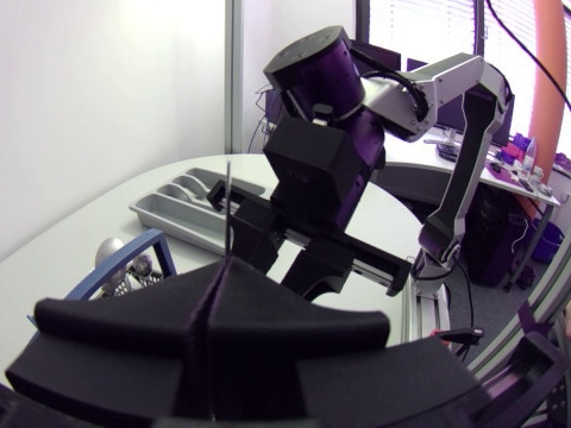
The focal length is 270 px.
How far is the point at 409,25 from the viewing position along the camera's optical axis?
5.903 feet

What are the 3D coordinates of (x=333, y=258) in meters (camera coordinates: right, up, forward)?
(0.030, -0.027, 0.161)

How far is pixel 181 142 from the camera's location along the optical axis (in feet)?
3.589

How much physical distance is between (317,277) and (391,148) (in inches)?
55.14

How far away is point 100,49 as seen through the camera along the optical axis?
0.546 m

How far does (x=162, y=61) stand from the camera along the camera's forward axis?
0.827 m

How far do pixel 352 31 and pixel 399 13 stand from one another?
1.756 feet

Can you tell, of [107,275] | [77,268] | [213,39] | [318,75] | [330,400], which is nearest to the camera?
[330,400]

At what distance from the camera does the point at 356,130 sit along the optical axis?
19.7cm

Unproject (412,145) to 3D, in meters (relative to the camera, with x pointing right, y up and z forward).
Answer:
(0.782, 0.391, 1.474)

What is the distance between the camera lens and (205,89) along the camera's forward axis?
116.1 cm

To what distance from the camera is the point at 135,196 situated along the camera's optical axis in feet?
2.393

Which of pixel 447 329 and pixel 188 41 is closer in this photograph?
pixel 447 329

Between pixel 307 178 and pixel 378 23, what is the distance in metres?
2.519

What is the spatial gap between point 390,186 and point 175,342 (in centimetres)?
242.7

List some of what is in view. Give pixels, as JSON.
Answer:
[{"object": "knife", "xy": [228, 186]}]

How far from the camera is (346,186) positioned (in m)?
0.157
